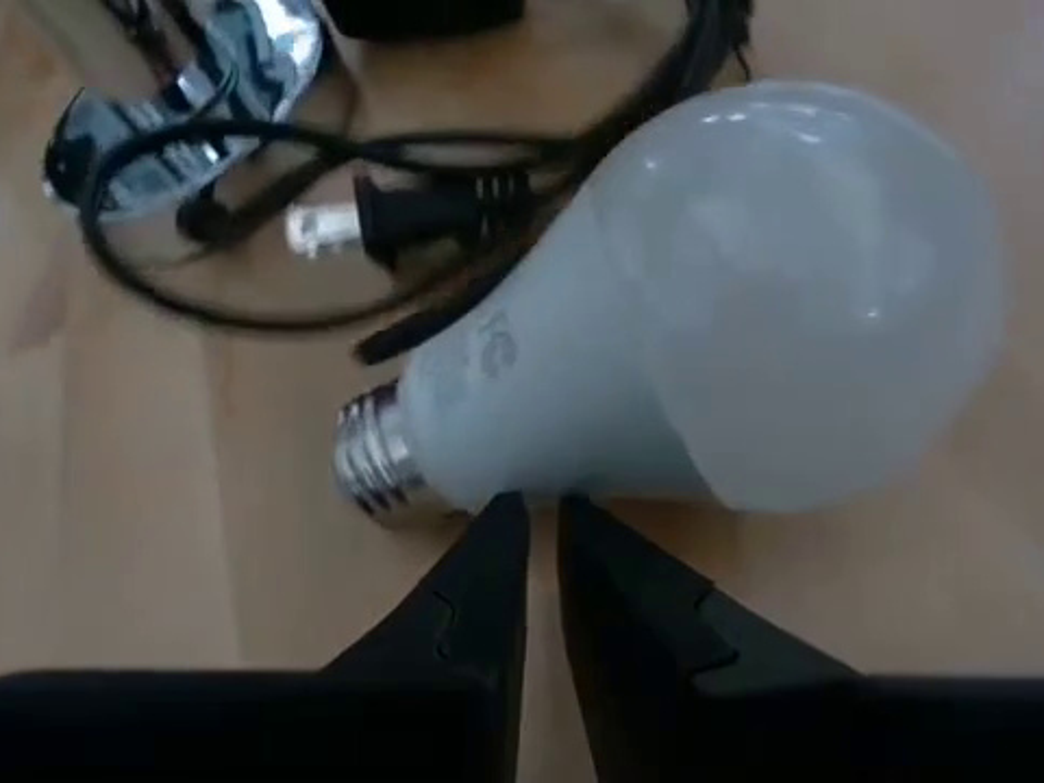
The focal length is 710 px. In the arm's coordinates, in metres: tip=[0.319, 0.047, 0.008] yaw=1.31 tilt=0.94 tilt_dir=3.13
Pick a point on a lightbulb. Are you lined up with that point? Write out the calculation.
Lightbulb: at (731, 346)
Spot straight below the gripper: (537, 514)
Gap right in the image ≈ 0.030 m
Gap up in the image ≈ 0.007 m
Image right, in the arm's axes = (cos(yaw), sin(yaw)) = (cos(1.31), sin(1.31)) = (0.258, 0.966)
Image up, in the arm's axes = (-sin(yaw), cos(yaw)) = (-0.966, 0.258)
Move = gap right * image right + gap up * image up = 0.030 * (0.258, 0.966) + 0.007 * (-0.966, 0.258) = (0.001, 0.031) m
Target = tip + move = (0.319, 0.047) + (0.001, 0.031) = (0.320, 0.078) m
Length of the move = sqrt(0.001^2 + 0.031^2) = 0.031 m
Lined up (within 0.02 m)? 0.031 >= 0.02, so no
